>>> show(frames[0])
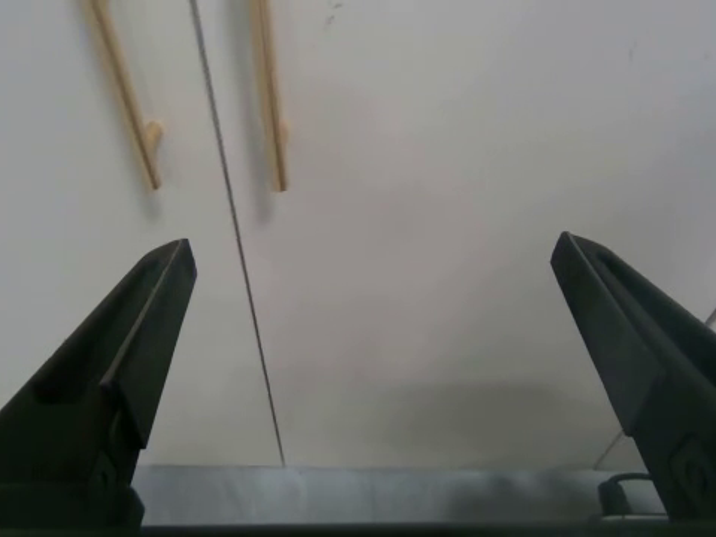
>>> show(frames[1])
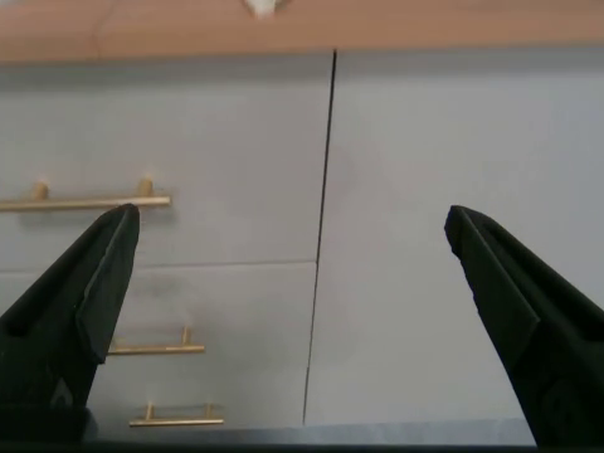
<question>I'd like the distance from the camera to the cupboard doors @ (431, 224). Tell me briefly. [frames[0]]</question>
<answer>Looks like 35.0 cm.</answer>
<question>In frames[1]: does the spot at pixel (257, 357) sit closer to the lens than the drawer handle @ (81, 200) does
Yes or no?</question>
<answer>no</answer>
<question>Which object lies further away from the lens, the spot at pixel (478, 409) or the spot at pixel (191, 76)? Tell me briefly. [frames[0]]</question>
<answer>The spot at pixel (478, 409) is more distant.</answer>
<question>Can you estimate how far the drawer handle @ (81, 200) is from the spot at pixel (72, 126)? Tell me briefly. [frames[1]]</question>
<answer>6.3 cm or so.</answer>
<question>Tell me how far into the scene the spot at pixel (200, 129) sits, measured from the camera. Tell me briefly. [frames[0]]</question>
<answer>Close to 29.1 cm.</answer>
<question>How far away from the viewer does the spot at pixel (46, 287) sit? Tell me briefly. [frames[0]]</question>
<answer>Maybe 38.3 cm.</answer>
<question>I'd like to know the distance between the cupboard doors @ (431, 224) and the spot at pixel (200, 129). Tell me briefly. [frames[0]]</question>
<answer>approx 16.8 cm</answer>
